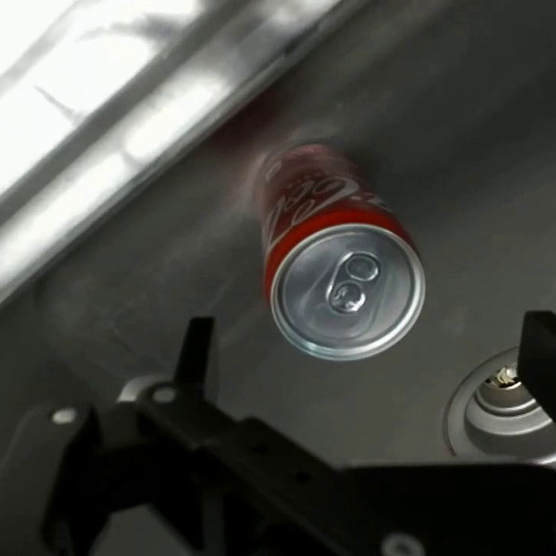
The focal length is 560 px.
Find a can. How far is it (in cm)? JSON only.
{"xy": [344, 279], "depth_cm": 19.1}
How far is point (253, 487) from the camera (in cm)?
8.3
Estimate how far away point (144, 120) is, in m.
0.146
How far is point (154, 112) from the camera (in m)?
0.146
